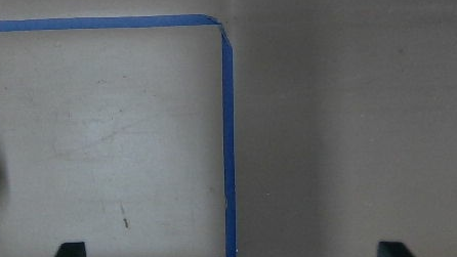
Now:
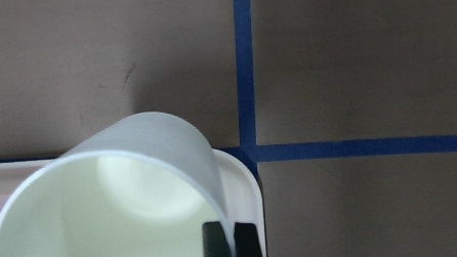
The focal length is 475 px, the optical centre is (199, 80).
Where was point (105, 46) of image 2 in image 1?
out of view
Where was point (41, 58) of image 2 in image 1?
out of view
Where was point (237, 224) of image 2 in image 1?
on the gripper
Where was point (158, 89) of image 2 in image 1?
out of view
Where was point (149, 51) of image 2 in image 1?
out of view
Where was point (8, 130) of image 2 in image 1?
out of view
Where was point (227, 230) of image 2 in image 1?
on the gripper
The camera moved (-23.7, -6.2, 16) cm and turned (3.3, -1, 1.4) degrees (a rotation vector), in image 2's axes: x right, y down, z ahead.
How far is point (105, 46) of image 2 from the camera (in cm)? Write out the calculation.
Same point in image 1: out of view, so can't triangulate
Depth ≈ 28.1 cm
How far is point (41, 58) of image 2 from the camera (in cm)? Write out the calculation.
Same point in image 1: out of view, so can't triangulate
Depth ≈ 28.2 cm
